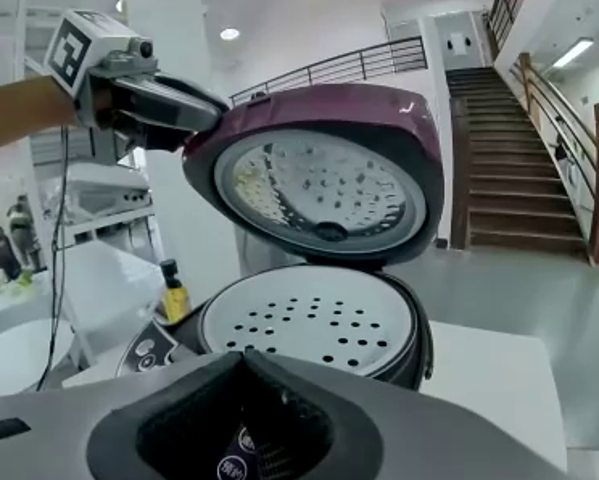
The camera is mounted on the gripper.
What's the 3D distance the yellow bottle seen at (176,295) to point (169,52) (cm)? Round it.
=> approximately 88 cm
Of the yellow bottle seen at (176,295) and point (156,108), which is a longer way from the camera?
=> the yellow bottle seen at (176,295)
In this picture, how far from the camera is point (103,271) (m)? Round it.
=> approximately 1.24 m
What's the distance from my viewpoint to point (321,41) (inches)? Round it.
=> approximately 220 in
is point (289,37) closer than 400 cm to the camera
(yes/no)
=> no
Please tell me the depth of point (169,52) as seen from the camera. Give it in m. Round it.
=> approximately 0.68 m
